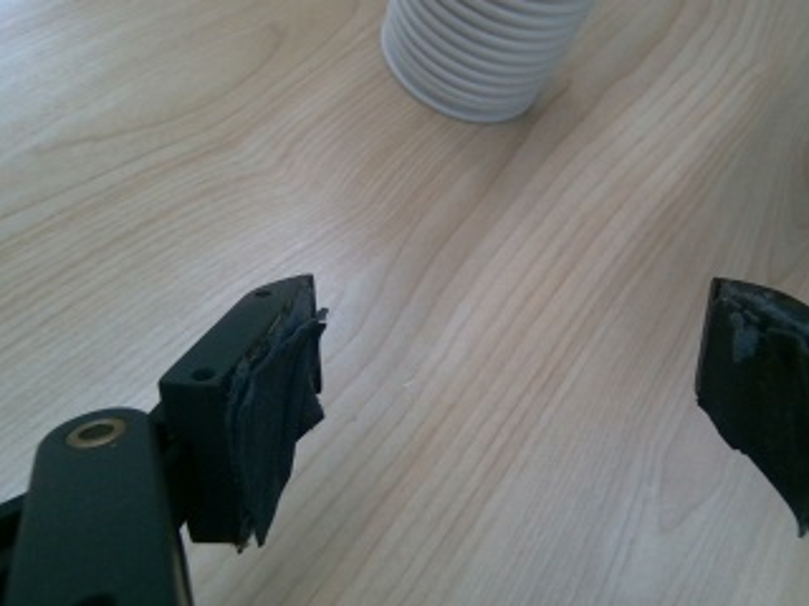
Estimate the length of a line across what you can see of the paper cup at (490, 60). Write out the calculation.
Physical size ≈ 6.7 cm
Edge pixels: (388, 60), (557, 60)
Size in the image = 557 - 388 = 169 px
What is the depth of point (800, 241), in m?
0.261
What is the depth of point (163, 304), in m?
0.158
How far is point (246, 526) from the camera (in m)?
0.075
